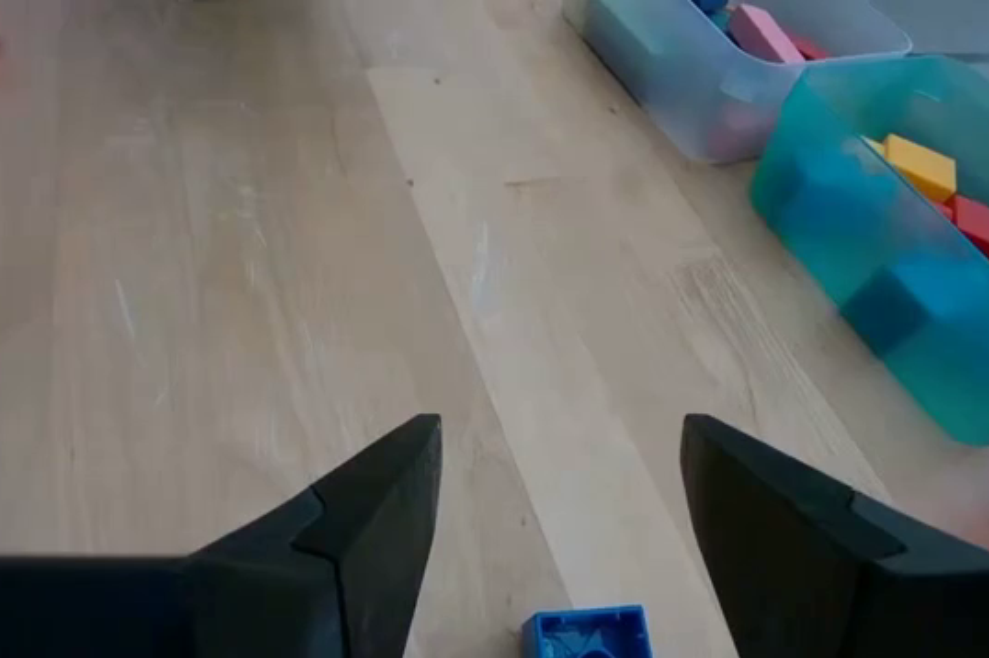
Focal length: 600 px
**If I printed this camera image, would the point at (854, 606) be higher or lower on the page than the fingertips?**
Lower

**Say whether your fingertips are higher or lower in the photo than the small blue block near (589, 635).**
Higher

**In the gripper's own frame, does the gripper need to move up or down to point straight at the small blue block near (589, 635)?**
Down

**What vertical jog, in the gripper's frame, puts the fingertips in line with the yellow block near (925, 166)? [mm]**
Up 29mm

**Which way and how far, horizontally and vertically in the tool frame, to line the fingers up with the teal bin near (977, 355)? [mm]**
Right 175mm, down 34mm

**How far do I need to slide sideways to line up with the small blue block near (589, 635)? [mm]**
Right 13mm

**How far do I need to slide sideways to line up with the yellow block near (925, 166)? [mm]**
Right 212mm

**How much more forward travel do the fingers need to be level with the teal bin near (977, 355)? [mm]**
Roughly 120mm

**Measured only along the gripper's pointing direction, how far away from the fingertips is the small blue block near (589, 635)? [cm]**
Roughly 3.1cm

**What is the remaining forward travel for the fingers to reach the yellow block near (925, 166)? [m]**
Roughly 0.230m

